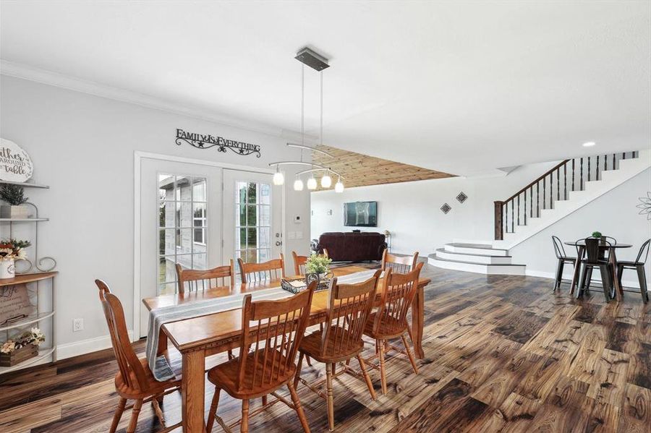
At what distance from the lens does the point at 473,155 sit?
19.6 ft

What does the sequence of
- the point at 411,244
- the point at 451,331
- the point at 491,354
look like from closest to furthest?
the point at 491,354 → the point at 451,331 → the point at 411,244

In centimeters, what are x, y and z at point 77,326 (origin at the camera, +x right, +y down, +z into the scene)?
(-244, 108, 297)

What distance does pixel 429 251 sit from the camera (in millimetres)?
9776

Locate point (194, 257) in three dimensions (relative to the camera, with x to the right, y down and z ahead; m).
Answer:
(-1.60, 0.50, 3.70)

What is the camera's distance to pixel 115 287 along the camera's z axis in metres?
3.19

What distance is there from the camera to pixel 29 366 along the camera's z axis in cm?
270

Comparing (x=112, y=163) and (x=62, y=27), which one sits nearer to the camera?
(x=62, y=27)

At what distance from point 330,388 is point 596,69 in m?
3.38

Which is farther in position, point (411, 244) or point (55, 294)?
point (411, 244)

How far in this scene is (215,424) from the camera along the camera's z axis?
204cm

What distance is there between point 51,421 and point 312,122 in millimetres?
3726

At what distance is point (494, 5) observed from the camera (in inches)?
72.2

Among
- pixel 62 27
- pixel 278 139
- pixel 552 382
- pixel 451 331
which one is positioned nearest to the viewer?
pixel 62 27

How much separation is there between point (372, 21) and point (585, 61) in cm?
188

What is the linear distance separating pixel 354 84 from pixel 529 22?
1399mm

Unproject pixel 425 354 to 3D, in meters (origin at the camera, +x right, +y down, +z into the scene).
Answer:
(1.01, 1.40, 3.06)

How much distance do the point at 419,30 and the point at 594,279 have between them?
7.10 metres

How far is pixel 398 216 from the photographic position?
10.5 meters

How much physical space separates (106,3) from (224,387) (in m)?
2.39

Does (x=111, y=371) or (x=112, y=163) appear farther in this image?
(x=112, y=163)

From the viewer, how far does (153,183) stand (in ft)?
11.2

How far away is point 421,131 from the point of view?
4.39 m
